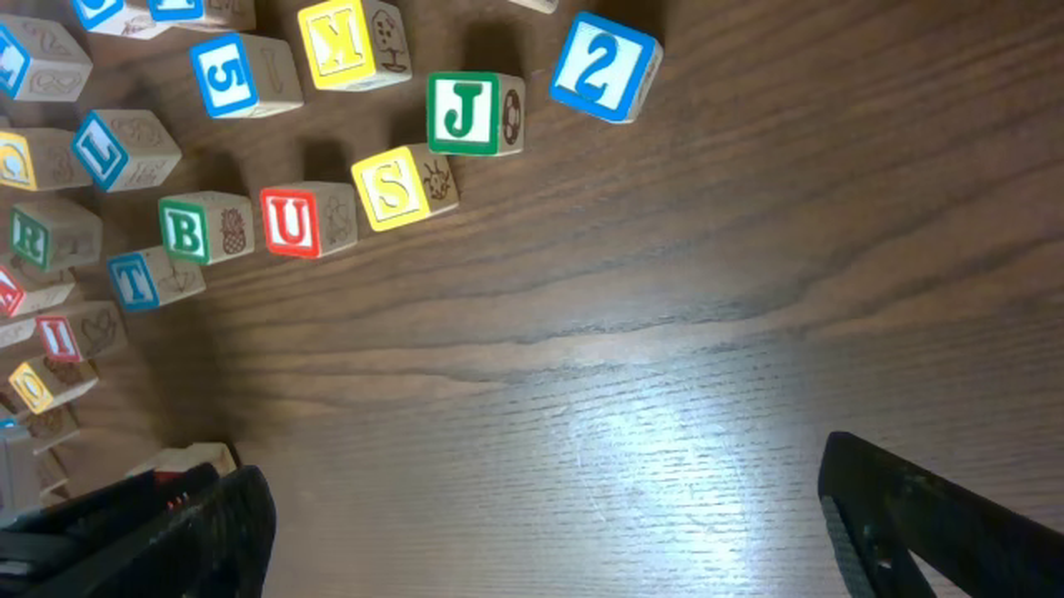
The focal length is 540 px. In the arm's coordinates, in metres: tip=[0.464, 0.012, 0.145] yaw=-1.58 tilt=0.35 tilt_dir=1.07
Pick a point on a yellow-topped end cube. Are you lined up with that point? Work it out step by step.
Yellow-topped end cube: pixel (353, 27)
Where the gripper would land: (637, 289)
Error right in the image ~ -0.109 m
Error up in the image ~ 0.104 m
Image right, in the arm's axes = (cos(yaw), sin(yaw)) = (cos(-1.58), sin(-1.58)) = (-0.009, -1.000)
Image up, in the arm's axes = (-sin(yaw), cos(yaw)) = (1.000, -0.009)
Move = error right * image right + error up * image up = -0.109 * (-0.009, -1.000) + 0.104 * (1.000, -0.009) = (0.105, 0.108) m
New position = tip + move = (0.464, 0.012) + (0.105, 0.108) = (0.569, 0.120) m
Length of the move = sqrt(0.105**2 + 0.108**2) = 0.151 m
Lined up (within 0.02 m)? 0.151 >= 0.02, so no
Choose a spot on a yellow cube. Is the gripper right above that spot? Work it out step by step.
Yellow cube: pixel (404, 180)
Where the gripper would land: (637, 289)
Error right in the image ~ -0.092 m
Error up in the image ~ 0.046 m
Image right, in the arm's axes = (cos(yaw), sin(yaw)) = (cos(-1.58), sin(-1.58)) = (-0.009, -1.000)
Image up, in the arm's axes = (-sin(yaw), cos(yaw)) = (1.000, -0.009)
Move = error right * image right + error up * image up = -0.092 * (-0.009, -1.000) + 0.046 * (1.000, -0.009) = (0.047, 0.092) m
New position = tip + move = (0.464, 0.012) + (0.047, 0.092) = (0.511, 0.104) m
Length of the move = sqrt(0.047**2 + 0.092**2) = 0.103 m
Lined up (within 0.02 m)? 0.103 >= 0.02, so no
